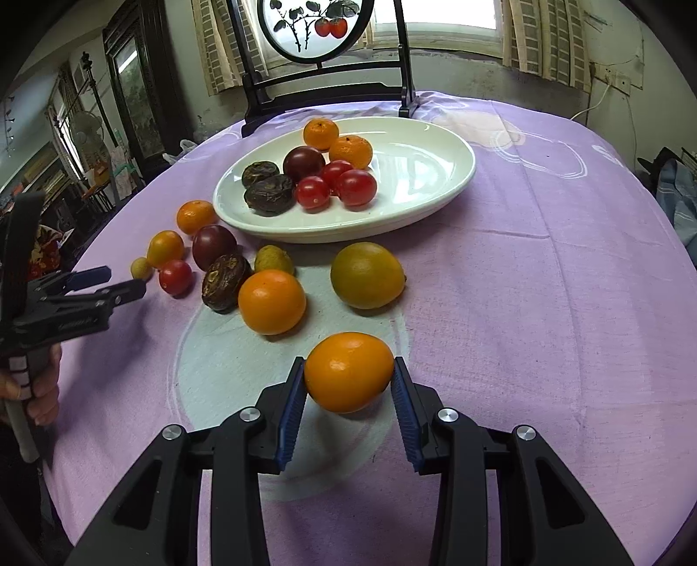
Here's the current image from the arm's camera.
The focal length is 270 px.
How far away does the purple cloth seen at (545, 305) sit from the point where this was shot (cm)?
13.8
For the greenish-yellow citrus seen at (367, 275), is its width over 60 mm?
no
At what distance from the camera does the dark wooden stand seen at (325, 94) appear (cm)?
43.0
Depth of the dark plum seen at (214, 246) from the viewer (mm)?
185
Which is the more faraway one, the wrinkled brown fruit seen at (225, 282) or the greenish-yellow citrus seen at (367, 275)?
wrinkled brown fruit
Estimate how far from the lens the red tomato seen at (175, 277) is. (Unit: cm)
18.1
